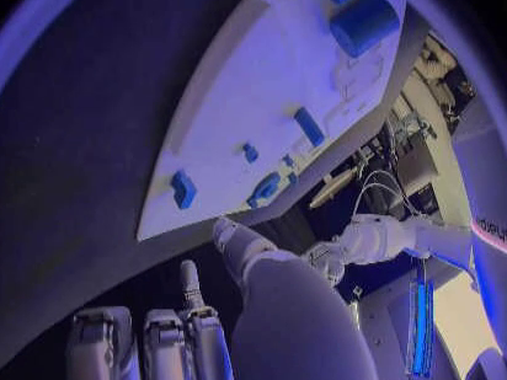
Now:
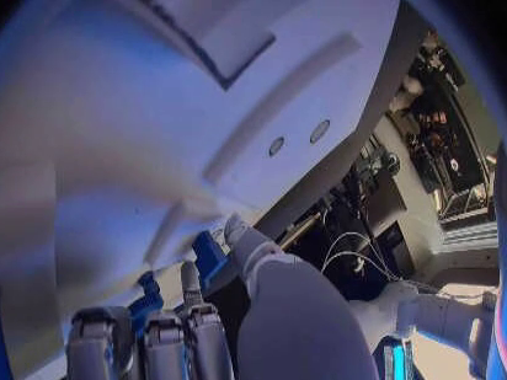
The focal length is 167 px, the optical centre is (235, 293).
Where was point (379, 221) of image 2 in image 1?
[413, 181]
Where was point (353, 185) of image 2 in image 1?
[386, 140]
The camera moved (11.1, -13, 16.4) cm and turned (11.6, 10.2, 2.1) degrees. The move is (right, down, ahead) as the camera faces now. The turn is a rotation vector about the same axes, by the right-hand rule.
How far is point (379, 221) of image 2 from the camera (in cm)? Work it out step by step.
Same point in image 1: (413, 181)
Lens distortion: too large to triangulate
Depth by eye ≈ 91.3 cm
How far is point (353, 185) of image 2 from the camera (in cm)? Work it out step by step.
Same point in image 1: (386, 140)
Lens distortion: too large to triangulate
Depth by eye ≈ 45.9 cm
